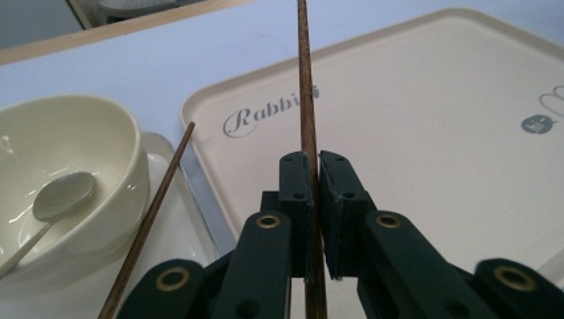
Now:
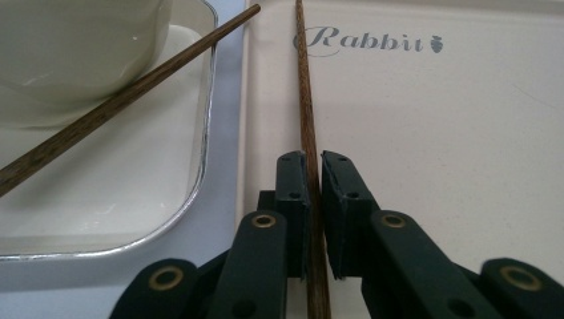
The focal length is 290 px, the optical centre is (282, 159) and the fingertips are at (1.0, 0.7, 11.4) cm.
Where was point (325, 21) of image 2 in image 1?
[238, 107]
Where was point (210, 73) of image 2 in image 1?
[185, 181]
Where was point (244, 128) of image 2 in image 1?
[222, 204]
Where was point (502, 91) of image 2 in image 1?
[364, 108]
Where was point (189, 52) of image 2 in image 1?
[167, 177]
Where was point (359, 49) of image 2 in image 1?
[268, 118]
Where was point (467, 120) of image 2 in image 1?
[351, 138]
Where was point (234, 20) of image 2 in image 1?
[183, 140]
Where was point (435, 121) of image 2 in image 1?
[333, 147]
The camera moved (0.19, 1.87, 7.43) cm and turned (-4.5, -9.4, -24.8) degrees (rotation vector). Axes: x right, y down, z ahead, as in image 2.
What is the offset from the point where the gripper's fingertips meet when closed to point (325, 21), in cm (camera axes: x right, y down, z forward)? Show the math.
In image 1: (238, 107)
Lens distortion: small
Without the rotation = (238, 107) rotated by (4.5, 9.4, 24.8) degrees = (315, 80)
Shift in y = 80 − 21 = 59 px
Pixels from centre = 80 − 159 = -79 px
Depth = (focal length × move down − pixels from centre × move ahead) ÷ shift = (290 × 1.87 − (-79) × 7.43) ÷ 59 = (542.3 − (-586.97)) ÷ 59 = 1129.27 ÷ 59 = 19.1 cm
Right of the camera = (x − centre x) × depth ÷ focal length = (325 − 282) × 19.1 ÷ 290 = 2.8 cm
Down from the camera = (y − centre y) × depth ÷ focal length = (21 − 159) × 19.1 ÷ 290 = -9.1 cm
Offset = (right, down, depth) − fingertips = (2.8, -9.1, 19.1) − (1.0, 0.7, 11.4) = (1.8, -9.8, 7.7) cm
Between the fingers? no
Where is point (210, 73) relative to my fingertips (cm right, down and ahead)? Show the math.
In image 1: (185, 181)
Lens distortion: small
Without the rotation = (185, 181) rotated by (4.5, 9.4, 24.8) degrees = (239, 127)
Shift in y = 127 − 73 = 54 px
Pixels from centre = 127 − 159 = -32 px
Depth = (focal length × move down − pixels from centre × move ahead) ÷ shift = (290 × 1.87 − (-32) × 7.43) ÷ 54 = (542.3 − (-237.76)) ÷ 54 = 780.06 ÷ 54 = 14.4 cm
Right of the camera = (x − centre x) × depth ÷ focal length = (210 − 282) × 14.4 ÷ 290 = -3.6 cm
Down from the camera = (y − centre y) × depth ÷ focal length = (73 − 159) × 14.4 ÷ 290 = -4.3 cm
Offset = (right, down, depth) − fingertips = (-3.6, -4.3, 14.4) − (1.0, 0.7, 11.4) = (-4.6, -5.0, 3.0) cm
Between the fingers? no
